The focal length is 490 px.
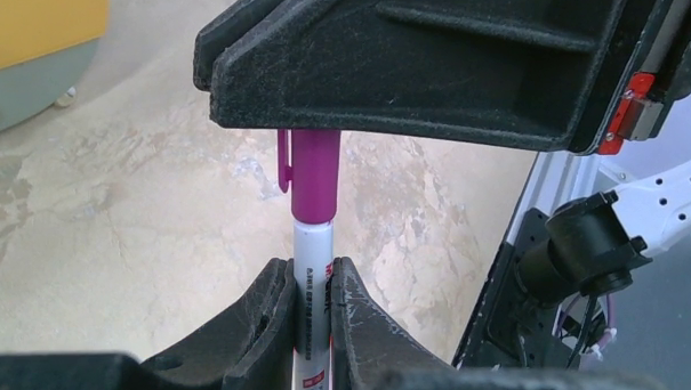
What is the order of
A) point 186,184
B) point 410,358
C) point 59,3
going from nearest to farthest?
1. point 410,358
2. point 59,3
3. point 186,184

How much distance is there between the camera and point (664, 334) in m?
0.603

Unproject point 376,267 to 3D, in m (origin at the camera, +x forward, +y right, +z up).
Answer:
(0.508, 0.031, -0.074)

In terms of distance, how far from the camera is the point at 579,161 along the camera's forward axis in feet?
2.344

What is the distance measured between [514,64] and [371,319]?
67 mm

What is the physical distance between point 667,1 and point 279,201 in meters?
0.431

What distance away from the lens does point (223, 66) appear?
87 mm

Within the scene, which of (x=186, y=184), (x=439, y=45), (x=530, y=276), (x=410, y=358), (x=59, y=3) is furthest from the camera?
(x=530, y=276)

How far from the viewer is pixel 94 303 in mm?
394

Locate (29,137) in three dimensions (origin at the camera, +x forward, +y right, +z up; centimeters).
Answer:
(44.3, -29.0, 5.3)

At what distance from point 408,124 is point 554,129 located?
3.5 cm

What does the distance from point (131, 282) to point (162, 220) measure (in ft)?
0.208

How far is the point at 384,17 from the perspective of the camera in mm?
96

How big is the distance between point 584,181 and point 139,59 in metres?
0.599

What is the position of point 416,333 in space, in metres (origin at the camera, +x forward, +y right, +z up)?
(0.487, 0.070, -0.136)

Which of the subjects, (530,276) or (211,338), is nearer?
(211,338)

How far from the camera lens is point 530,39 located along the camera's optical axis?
103mm

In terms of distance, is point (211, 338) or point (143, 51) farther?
point (143, 51)

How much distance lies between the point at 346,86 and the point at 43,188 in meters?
0.419

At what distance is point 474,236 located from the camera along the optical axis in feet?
1.894

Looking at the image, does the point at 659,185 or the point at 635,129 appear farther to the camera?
the point at 659,185

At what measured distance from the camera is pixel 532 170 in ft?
2.217

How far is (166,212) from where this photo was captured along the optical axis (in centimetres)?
45.5
